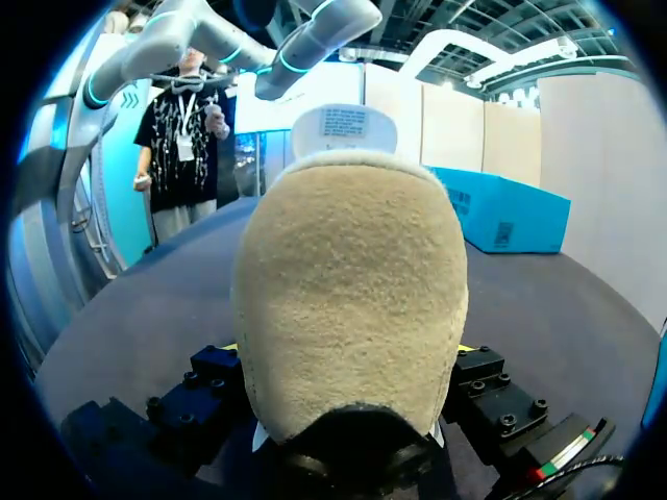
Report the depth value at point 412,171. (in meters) 0.059m
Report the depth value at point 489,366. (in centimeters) 6.5cm
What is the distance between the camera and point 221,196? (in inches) 76.2in
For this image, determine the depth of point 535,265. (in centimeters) 30.3cm
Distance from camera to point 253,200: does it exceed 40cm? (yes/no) yes
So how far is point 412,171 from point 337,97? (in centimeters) 186.1cm
